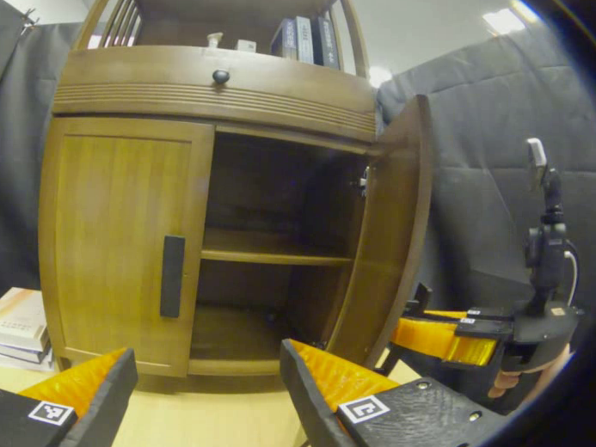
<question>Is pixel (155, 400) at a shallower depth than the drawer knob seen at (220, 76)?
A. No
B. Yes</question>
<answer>A</answer>
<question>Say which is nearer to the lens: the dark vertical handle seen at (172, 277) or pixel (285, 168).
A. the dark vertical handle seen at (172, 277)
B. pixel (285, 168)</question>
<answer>A</answer>
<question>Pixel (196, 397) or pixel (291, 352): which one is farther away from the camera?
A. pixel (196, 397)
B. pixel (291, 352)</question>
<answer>A</answer>
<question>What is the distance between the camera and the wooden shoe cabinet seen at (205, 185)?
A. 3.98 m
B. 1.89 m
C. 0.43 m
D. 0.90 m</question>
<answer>C</answer>
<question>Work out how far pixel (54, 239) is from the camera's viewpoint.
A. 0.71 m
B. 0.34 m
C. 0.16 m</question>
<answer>B</answer>
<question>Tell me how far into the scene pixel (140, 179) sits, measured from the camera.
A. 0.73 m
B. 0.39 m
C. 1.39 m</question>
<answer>B</answer>
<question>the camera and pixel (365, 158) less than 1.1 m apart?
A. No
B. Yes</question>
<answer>B</answer>
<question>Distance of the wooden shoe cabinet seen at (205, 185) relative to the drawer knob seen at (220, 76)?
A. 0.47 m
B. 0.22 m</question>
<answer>B</answer>
